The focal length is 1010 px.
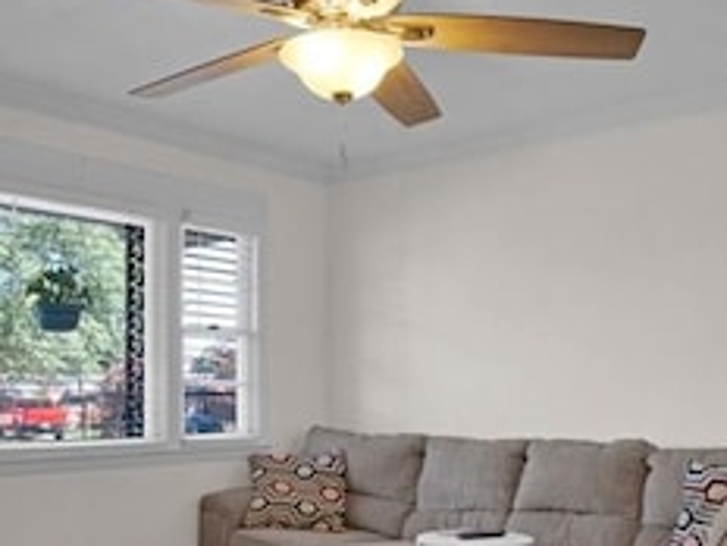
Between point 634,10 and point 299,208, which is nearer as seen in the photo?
point 634,10

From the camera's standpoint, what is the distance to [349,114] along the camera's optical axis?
492 centimetres

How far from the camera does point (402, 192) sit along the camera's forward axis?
5600 mm

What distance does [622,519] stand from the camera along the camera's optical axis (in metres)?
4.18

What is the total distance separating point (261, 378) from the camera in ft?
18.0

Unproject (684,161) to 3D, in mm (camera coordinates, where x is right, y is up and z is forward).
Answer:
(1421, 478, 4518)

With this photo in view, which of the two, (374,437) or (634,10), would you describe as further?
(374,437)

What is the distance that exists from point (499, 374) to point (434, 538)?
4.55ft

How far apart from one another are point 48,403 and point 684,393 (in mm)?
2843

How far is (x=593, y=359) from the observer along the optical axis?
15.4 ft

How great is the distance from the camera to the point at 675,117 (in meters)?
4.56

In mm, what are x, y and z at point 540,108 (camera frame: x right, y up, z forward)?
(809, 731, 4701)

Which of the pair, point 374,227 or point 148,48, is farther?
point 374,227

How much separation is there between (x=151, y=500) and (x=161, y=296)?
3.27ft

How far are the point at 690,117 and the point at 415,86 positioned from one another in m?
1.85

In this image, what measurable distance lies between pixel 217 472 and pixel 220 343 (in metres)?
0.68

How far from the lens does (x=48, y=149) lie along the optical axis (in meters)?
4.59

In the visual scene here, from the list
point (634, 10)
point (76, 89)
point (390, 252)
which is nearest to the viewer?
point (634, 10)

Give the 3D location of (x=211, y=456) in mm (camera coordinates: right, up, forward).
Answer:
(-777, -949, 5147)

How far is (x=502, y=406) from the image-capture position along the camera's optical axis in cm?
502

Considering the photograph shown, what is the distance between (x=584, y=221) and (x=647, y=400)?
901mm

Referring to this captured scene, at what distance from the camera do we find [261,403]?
17.9 ft

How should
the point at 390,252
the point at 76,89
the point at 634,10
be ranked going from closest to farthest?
the point at 634,10 < the point at 76,89 < the point at 390,252
